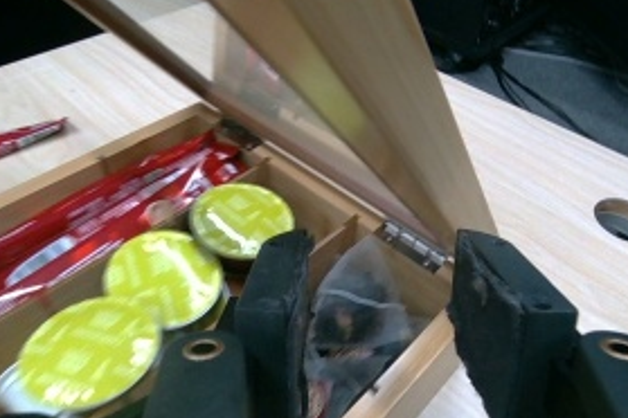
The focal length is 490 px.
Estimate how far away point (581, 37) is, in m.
2.069
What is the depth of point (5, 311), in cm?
21.6
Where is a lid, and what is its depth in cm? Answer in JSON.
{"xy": [163, 273], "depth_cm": 23.5}
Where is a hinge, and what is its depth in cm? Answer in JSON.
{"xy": [422, 252], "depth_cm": 24.9}
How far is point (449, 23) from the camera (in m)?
1.721
